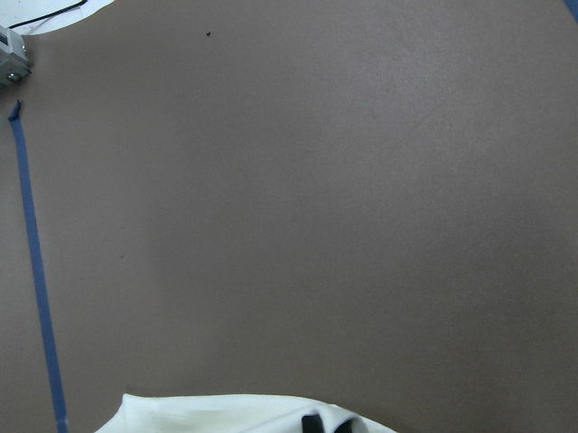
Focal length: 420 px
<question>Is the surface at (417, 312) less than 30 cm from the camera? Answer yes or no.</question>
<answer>yes</answer>
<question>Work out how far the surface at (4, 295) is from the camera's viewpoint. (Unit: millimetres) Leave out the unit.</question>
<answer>323</answer>
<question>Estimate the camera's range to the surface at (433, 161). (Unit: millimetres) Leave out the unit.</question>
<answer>247</answer>
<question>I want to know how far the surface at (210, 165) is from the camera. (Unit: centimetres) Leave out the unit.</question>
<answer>29.2</answer>
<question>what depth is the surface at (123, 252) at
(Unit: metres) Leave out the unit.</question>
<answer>0.299</answer>
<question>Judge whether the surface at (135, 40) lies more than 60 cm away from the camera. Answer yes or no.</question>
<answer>no</answer>
